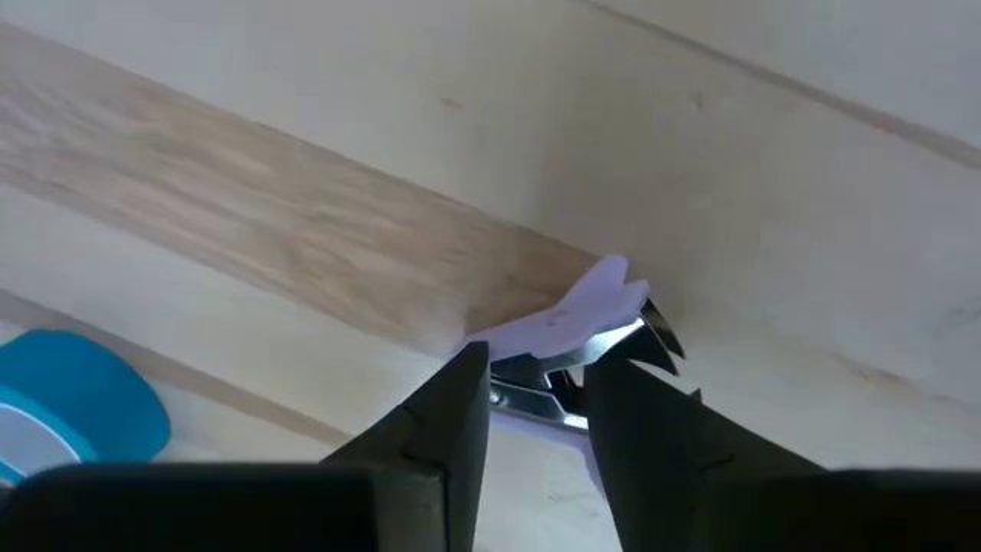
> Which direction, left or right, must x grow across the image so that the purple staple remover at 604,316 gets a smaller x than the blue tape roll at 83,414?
left
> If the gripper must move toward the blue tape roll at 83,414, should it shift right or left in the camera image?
left
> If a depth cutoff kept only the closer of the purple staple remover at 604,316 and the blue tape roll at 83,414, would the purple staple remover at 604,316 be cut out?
no
